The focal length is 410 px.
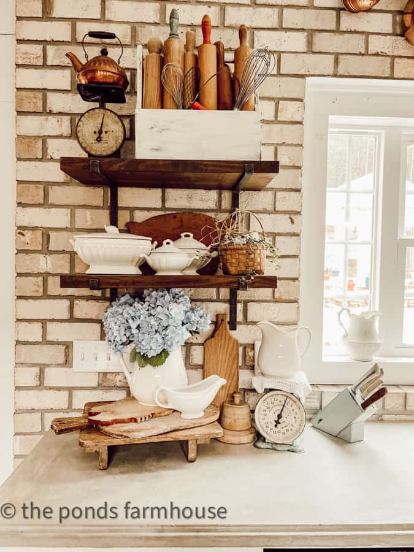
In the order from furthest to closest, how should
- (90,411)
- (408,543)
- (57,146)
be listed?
(57,146), (90,411), (408,543)

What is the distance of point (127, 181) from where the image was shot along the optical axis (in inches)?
56.7

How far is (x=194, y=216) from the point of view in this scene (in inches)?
60.2

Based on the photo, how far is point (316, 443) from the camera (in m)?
1.37

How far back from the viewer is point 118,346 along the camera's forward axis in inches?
51.5

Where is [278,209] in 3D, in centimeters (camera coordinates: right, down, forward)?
(27, -25, 157)

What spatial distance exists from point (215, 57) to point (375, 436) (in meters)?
1.41

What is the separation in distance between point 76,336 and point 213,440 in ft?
2.05

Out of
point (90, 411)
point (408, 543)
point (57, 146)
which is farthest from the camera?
point (57, 146)

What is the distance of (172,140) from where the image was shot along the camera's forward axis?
1289 mm

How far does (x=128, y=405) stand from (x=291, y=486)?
550 mm

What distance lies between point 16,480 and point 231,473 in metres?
0.59

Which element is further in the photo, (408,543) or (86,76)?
(86,76)

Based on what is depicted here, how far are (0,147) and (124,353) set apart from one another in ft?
2.98

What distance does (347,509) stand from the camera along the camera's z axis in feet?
3.30

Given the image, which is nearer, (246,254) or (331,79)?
(246,254)

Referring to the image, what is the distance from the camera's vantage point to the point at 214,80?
4.38 feet

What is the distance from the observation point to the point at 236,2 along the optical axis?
152 centimetres

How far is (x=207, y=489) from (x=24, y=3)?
1740 mm

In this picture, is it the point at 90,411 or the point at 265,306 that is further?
the point at 265,306

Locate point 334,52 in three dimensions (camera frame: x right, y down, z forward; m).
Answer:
(0.49, -0.85, 1.56)

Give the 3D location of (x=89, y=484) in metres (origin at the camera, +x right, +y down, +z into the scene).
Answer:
(-0.32, 0.56, 1.10)

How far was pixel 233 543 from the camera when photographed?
3.03 feet
